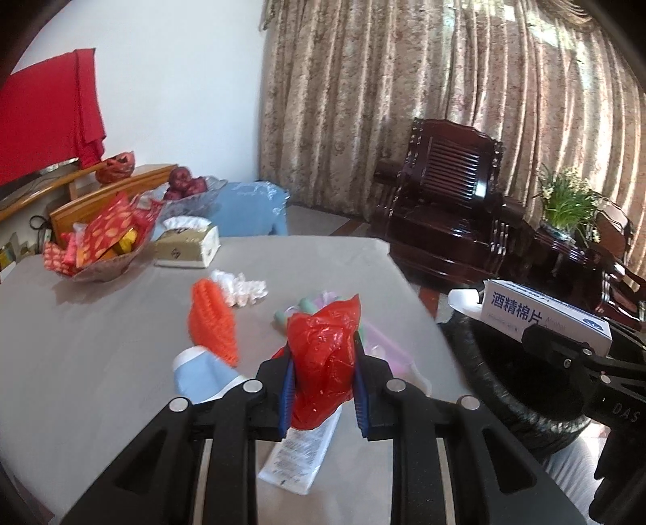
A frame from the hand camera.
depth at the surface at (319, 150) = 200.6 cm
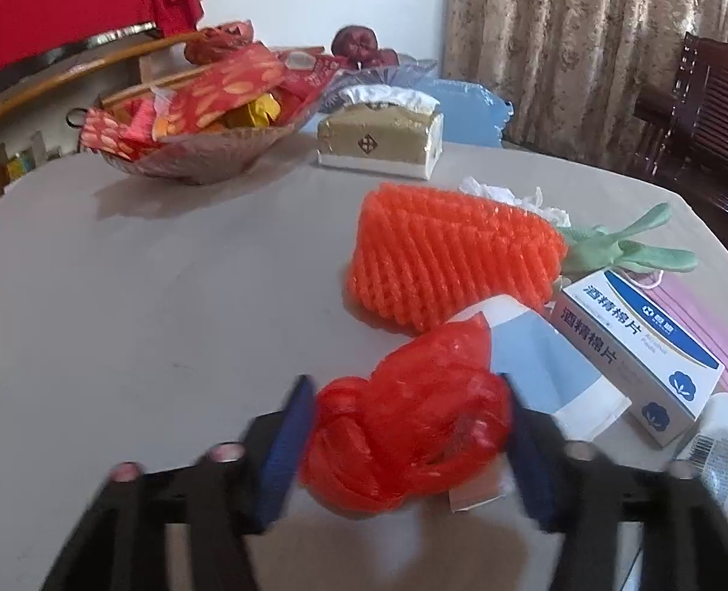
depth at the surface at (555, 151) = 177.6 cm
